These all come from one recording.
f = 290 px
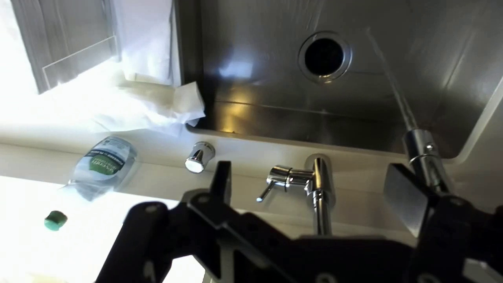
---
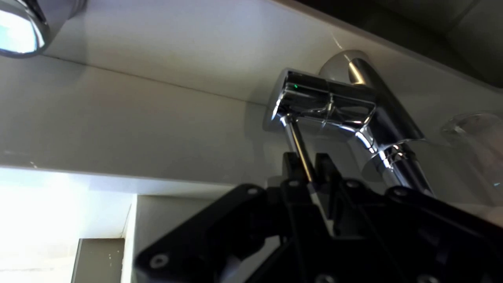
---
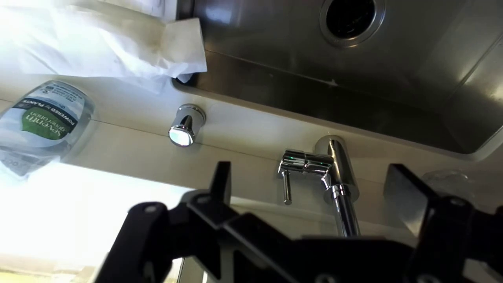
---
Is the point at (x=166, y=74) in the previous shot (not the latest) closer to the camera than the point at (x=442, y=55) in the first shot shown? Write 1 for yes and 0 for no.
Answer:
1
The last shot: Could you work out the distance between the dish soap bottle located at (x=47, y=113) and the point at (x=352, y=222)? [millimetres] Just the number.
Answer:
432
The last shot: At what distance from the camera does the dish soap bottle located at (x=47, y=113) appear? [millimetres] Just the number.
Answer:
386
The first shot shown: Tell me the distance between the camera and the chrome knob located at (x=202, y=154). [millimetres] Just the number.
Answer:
594
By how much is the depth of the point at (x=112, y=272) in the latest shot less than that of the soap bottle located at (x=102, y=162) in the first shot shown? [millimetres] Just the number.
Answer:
485
